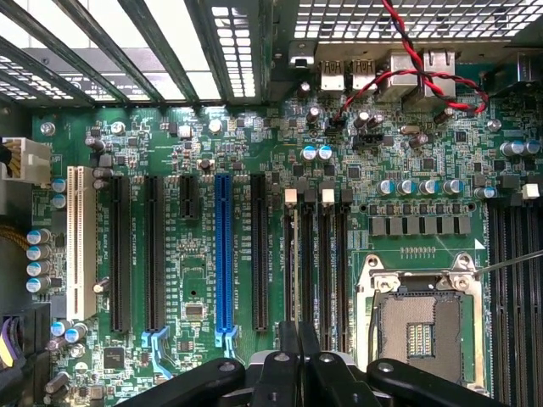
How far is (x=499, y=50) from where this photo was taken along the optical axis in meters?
0.176

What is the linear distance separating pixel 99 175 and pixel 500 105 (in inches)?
9.59

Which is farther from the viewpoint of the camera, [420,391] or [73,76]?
[73,76]

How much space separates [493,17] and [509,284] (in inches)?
5.86

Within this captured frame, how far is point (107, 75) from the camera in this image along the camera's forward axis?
162 mm

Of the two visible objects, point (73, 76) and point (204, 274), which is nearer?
point (73, 76)

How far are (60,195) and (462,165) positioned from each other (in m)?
0.240

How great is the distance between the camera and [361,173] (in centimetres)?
20.1

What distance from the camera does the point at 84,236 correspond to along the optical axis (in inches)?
7.28

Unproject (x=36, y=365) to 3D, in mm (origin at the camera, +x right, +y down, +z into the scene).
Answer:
(-128, 86, 180)

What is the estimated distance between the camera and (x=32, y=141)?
181 millimetres

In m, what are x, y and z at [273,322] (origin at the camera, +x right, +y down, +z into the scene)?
(0.002, 0.069, 0.198)

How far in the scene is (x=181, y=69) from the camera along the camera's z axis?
0.511 ft

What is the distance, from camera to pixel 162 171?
0.200 m

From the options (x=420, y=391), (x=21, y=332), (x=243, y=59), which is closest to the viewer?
(x=420, y=391)

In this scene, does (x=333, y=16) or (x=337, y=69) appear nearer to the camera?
(x=333, y=16)

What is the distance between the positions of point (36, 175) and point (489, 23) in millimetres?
244

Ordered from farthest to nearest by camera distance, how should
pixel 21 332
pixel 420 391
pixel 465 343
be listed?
pixel 465 343 > pixel 21 332 > pixel 420 391

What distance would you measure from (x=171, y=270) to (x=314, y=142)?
115 millimetres

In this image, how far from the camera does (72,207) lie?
0.184 m

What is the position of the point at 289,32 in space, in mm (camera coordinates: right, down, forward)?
(9, -83, 158)

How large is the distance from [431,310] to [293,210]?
0.336ft

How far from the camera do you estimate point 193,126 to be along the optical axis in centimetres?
20.1
